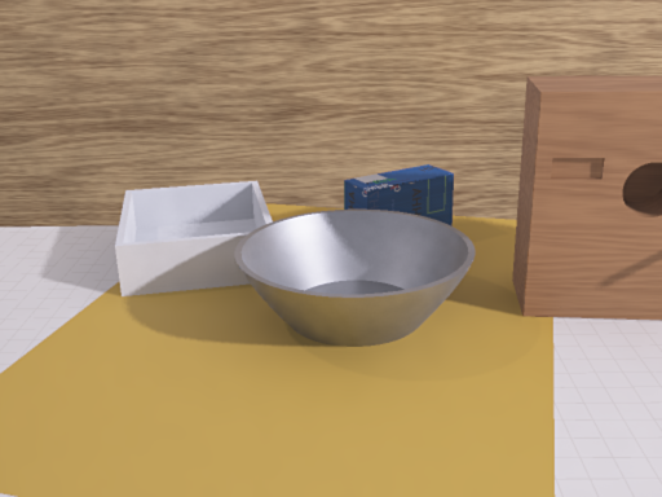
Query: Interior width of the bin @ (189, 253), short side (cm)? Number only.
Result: 9.8
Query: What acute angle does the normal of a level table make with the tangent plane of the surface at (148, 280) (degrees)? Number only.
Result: 0
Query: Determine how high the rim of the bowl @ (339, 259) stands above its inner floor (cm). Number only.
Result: 4.1
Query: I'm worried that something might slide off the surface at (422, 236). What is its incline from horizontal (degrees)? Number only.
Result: 60
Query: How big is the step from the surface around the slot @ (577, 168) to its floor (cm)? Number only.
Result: 0.3
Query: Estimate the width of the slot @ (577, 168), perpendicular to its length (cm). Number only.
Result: 1.2
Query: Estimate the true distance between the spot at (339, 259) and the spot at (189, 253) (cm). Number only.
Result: 10.2
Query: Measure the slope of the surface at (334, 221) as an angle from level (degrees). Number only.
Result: 64
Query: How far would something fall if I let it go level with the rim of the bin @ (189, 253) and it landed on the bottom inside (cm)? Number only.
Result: 3.2
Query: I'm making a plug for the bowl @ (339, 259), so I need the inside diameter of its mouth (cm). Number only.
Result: 13.9
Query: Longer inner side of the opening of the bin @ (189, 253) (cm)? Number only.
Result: 12.0
